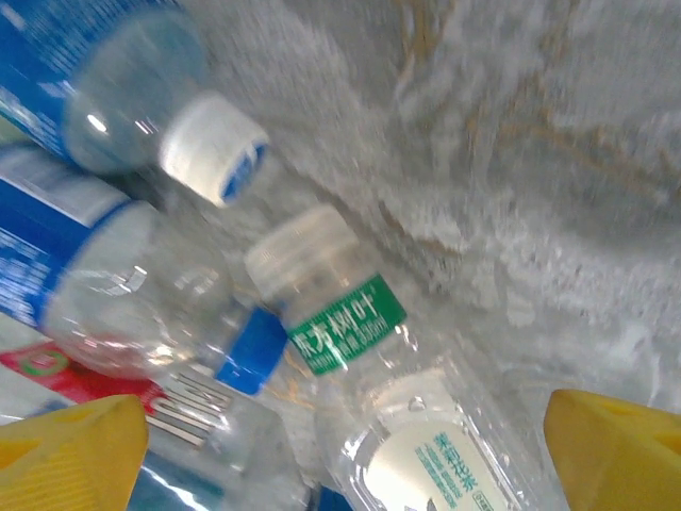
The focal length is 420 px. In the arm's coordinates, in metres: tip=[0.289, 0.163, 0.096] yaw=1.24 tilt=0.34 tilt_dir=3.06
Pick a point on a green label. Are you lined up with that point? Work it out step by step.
Green label: at (365, 316)
Going straight down, the gripper lands at: (356, 352)
Offset right in the image ≈ 0.002 m
Offset up in the image ≈ 0.011 m
Image right, in the arm's axes = (cos(yaw), sin(yaw)) = (cos(1.24), sin(1.24)) = (0.325, 0.946)
Image up, in the arm's axes = (-sin(yaw), cos(yaw)) = (-0.946, 0.325)
Move = offset right × image right + offset up × image up = 0.002 × (0.325, 0.946) + 0.011 × (-0.946, 0.325) = (-0.010, 0.005) m
Target = tip + move = (0.289, 0.163) + (-0.010, 0.005) = (0.279, 0.168) m
Distance to move = √((-0.010)² + 0.005²) = 0.011 m
Lined up (within 0.02 m)? 0.011 < 0.02, so yes
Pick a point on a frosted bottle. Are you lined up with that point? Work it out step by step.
Frosted bottle: at (104, 82)
Going straight down, the gripper lands at: (356, 352)
Offset right in the image ≈ -0.066 m
Offset up in the image ≈ 0.082 m
Image right, in the arm's axes = (cos(yaw), sin(yaw)) = (cos(1.24), sin(1.24)) = (0.325, 0.946)
Image up, in the arm's axes = (-sin(yaw), cos(yaw)) = (-0.946, 0.325)
Move = offset right × image right + offset up × image up = -0.066 × (0.325, 0.946) + 0.082 × (-0.946, 0.325) = (-0.099, -0.036) m
Target = tip + move = (0.289, 0.163) + (-0.099, -0.036) = (0.190, 0.127) m
Distance to move = √((-0.099)² + (-0.036)²) = 0.105 m
Lined up (within 0.02 m)? 0.105 ≥ 0.02, so no
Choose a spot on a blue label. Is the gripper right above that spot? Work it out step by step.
Blue label: at (53, 204)
Going straight down, the gripper lands at: (356, 352)
Offset right in the image ≈ -0.091 m
Offset up in the image ≈ 0.050 m
Image right, in the arm's axes = (cos(yaw), sin(yaw)) = (cos(1.24), sin(1.24)) = (0.325, 0.946)
Image up, in the arm's axes = (-sin(yaw), cos(yaw)) = (-0.946, 0.325)
Move = offset right × image right + offset up × image up = -0.091 × (0.325, 0.946) + 0.050 × (-0.946, 0.325) = (-0.077, -0.070) m
Target = tip + move = (0.289, 0.163) + (-0.077, -0.070) = (0.212, 0.093) m
Distance to move = √((-0.077)² + (-0.070)²) = 0.104 m
Lined up (within 0.02 m)? 0.104 ≥ 0.02, so no
